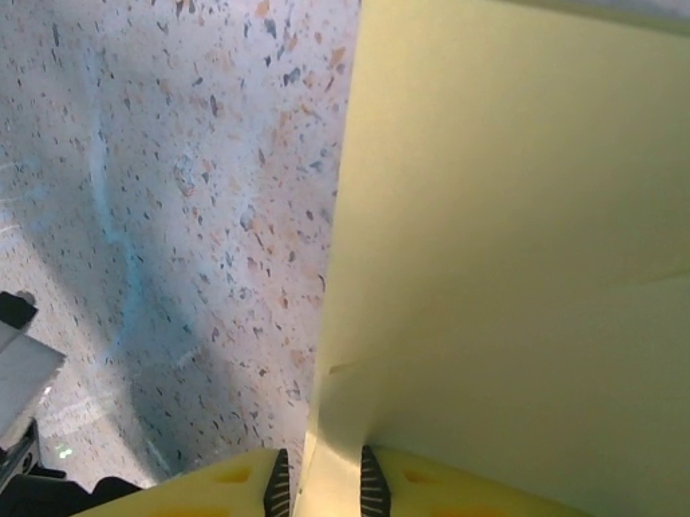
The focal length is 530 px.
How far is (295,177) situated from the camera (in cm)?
8.7

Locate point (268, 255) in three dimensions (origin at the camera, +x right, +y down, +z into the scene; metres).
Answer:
(-0.014, -0.001, 0.098)

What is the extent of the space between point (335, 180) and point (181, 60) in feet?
0.144

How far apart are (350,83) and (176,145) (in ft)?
0.167

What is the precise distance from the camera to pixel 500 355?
64mm

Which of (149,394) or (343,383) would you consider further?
(149,394)

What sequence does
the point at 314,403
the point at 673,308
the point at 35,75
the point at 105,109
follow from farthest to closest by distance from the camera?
the point at 35,75, the point at 105,109, the point at 314,403, the point at 673,308

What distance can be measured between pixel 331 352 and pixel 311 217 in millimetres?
23

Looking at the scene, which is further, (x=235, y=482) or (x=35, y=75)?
(x=35, y=75)

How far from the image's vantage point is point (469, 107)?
0.189 ft

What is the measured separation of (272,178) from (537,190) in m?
0.049

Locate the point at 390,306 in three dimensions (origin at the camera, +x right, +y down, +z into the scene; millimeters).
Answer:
(6, 7, 74)

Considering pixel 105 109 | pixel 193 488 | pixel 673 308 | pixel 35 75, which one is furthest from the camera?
pixel 35 75

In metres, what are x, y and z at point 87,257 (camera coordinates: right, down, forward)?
(-0.084, 0.000, 0.166)

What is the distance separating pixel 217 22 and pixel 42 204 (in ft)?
0.428

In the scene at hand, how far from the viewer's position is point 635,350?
0.053m

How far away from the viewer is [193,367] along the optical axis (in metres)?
0.134

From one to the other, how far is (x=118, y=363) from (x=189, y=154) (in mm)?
100

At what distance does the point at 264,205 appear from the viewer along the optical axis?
0.310ft

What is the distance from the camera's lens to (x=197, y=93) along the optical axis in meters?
0.099

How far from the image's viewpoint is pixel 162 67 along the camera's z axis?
0.105 metres

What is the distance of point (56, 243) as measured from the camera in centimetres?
18.4

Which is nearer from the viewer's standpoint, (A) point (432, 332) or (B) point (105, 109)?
(A) point (432, 332)
